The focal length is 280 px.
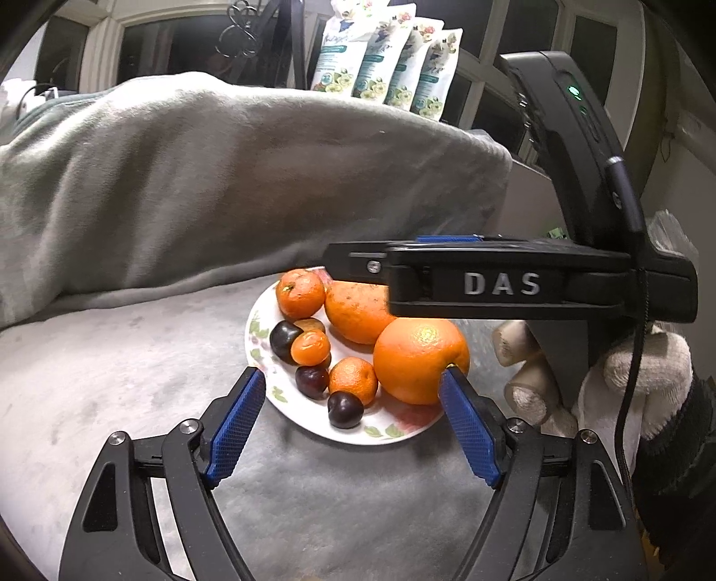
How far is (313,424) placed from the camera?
0.158 meters

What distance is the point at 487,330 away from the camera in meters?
0.301

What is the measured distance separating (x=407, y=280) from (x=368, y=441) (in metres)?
0.125

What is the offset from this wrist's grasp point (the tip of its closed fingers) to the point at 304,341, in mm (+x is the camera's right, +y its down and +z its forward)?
(-32, -4, 52)

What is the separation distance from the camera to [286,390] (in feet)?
0.584

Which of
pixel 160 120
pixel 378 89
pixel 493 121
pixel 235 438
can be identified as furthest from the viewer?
pixel 493 121

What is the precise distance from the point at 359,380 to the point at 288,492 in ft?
0.305

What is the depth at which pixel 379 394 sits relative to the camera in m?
0.209

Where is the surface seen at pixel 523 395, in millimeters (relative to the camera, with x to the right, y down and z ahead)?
(77, 44, 100)

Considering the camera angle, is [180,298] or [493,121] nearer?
[180,298]

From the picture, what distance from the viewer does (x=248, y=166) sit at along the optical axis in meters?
0.208

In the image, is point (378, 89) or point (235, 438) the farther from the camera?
point (378, 89)

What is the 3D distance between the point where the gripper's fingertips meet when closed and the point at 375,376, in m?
0.071

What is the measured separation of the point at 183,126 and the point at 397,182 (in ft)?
0.782

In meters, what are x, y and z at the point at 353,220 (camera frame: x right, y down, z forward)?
(0.001, -0.091, 0.317)

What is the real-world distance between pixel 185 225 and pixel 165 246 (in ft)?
0.107

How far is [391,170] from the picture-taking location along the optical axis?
0.947ft

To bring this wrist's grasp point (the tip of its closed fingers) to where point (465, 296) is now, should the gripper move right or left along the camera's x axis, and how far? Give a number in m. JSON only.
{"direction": "right", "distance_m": 0.030}

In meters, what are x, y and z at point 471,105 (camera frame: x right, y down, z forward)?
(0.614, -0.987, 1.067)

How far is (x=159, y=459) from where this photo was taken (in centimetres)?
6.0

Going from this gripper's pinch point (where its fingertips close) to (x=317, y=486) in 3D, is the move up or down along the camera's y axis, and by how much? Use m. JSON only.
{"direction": "down", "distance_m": 0.090}

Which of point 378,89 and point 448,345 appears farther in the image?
point 378,89

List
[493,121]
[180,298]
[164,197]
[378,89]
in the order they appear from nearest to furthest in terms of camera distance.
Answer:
[164,197] < [180,298] < [378,89] < [493,121]

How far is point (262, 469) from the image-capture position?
0.149 metres

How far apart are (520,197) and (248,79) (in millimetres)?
943

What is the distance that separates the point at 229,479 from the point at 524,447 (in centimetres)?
16.9

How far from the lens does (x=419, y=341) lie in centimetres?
16.4
